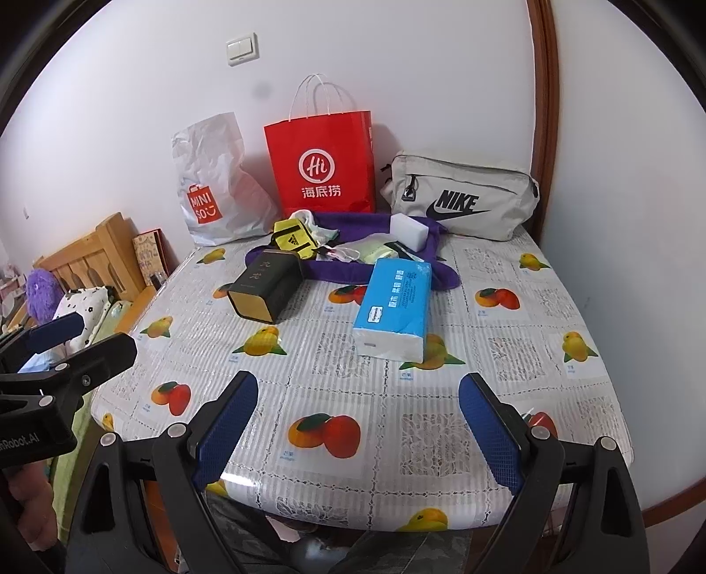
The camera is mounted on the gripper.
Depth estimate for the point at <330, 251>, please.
52.1 centimeters.
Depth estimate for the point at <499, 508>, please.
19.1 centimeters.
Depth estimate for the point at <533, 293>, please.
42.4 centimeters.
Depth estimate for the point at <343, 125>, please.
49.0 centimeters.
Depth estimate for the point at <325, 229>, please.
58.0 centimeters.
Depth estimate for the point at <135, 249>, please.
79.0 centimeters.
